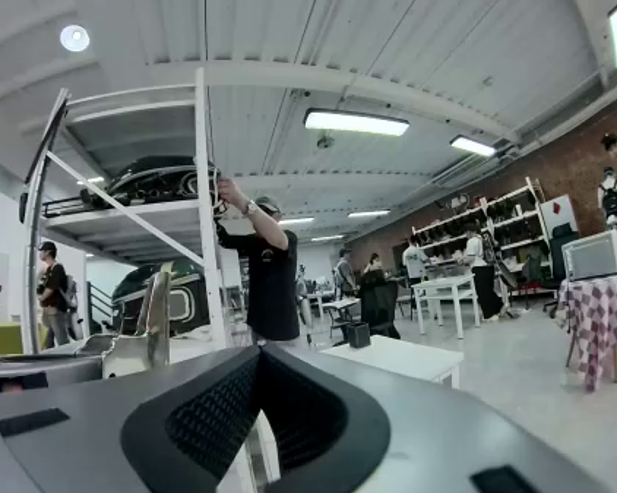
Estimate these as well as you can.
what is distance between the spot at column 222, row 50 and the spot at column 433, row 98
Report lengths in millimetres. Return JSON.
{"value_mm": 2131}

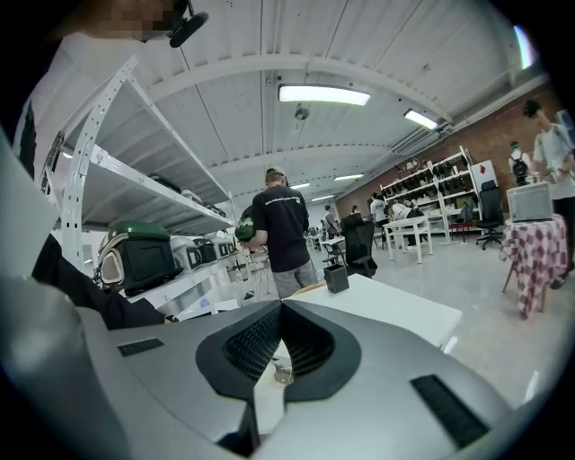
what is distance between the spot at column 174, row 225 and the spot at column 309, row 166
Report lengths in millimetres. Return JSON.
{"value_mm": 3382}

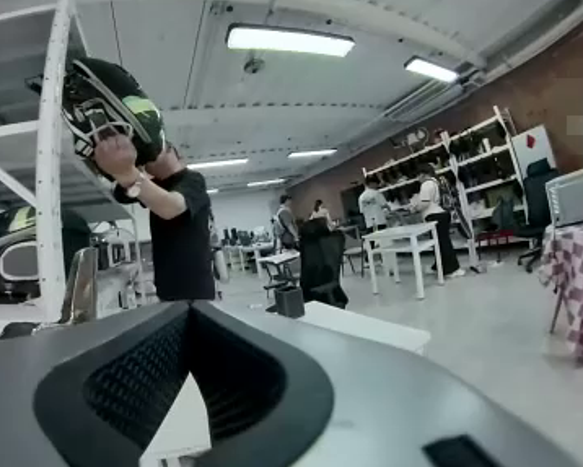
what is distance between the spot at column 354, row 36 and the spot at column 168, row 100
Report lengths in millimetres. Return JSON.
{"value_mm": 2150}

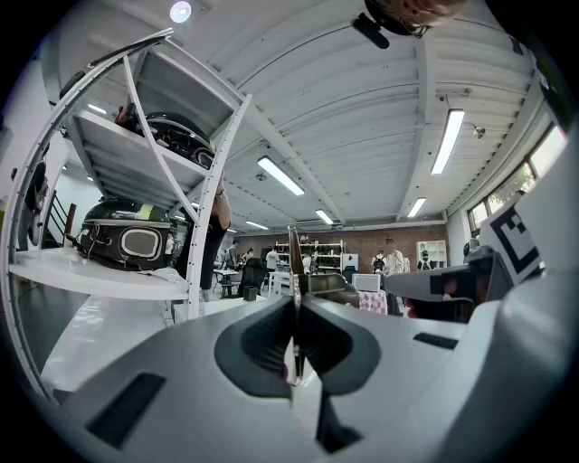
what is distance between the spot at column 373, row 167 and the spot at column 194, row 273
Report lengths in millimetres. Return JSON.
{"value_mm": 2727}

